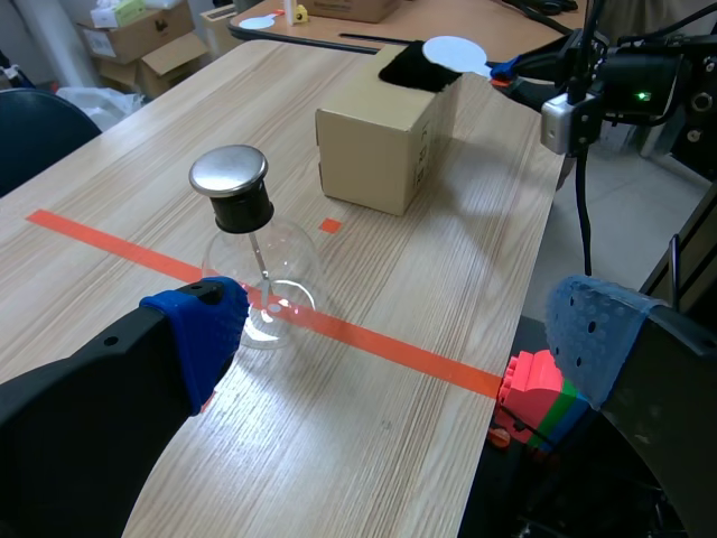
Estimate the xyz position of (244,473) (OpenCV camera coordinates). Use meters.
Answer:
(-0.081, 0.134, 0.300)

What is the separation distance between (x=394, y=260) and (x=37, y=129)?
1.629ft

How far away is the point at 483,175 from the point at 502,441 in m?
0.313

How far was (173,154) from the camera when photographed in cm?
56.2

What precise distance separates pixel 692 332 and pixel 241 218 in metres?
0.253

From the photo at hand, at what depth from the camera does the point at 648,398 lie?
83 mm

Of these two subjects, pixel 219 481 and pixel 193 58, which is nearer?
pixel 219 481

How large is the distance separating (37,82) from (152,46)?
0.629 m

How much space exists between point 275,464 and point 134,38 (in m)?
2.259

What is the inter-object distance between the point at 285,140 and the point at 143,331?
0.532 meters

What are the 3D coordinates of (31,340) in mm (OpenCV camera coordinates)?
(-286, 54, 376)

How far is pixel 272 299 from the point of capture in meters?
0.342

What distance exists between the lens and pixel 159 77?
208.7cm

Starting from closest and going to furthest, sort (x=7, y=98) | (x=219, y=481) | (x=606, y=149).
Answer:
(x=219, y=481)
(x=7, y=98)
(x=606, y=149)

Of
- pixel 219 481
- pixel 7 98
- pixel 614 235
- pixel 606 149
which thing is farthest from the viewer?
pixel 606 149

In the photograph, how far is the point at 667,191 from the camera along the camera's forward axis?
1.726 m

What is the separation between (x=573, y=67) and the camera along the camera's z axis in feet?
1.239

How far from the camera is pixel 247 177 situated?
268mm

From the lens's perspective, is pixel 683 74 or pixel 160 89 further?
pixel 160 89

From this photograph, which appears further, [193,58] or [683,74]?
[193,58]

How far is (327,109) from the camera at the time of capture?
417 mm

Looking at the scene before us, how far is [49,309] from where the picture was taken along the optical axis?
398 millimetres

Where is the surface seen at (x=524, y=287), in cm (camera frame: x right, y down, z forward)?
(14.9, 0.9, 40.2)
